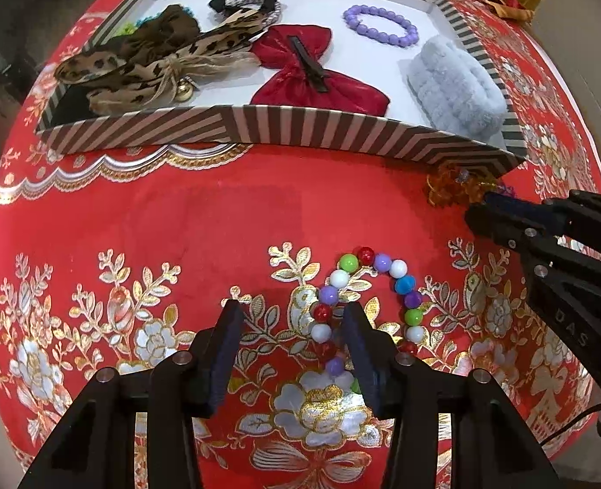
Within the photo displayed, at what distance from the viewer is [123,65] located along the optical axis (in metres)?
0.09

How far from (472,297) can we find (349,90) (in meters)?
0.14

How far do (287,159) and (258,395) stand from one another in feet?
0.41

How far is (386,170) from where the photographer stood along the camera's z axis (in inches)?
5.78

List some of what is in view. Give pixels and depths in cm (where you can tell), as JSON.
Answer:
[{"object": "multicoloured bead bracelet", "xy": [404, 284]}, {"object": "striped tray", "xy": [295, 127], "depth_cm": 12.3}, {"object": "red bow", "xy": [317, 73], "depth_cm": 13.5}, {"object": "leopard bow", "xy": [156, 64], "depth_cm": 11.1}, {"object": "grey fluffy scrunchie", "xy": [456, 86], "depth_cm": 11.9}, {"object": "purple bracelet", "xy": [382, 25]}]

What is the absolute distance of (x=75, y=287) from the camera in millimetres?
121

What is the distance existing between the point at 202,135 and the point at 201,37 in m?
0.07

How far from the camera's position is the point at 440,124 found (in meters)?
0.14

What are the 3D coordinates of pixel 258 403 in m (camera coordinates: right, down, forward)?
(-0.021, 0.081, 0.118)

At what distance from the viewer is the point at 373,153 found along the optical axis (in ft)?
0.48

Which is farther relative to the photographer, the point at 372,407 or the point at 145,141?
the point at 145,141

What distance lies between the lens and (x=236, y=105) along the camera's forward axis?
0.11 meters

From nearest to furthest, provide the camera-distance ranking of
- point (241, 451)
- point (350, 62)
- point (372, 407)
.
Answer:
point (372, 407) → point (241, 451) → point (350, 62)

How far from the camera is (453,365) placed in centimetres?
12.8

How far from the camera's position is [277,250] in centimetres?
13.4

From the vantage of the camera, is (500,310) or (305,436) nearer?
(305,436)

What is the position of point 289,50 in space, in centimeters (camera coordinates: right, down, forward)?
(-0.6, -12.5, 14.0)

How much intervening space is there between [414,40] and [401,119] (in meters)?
0.10
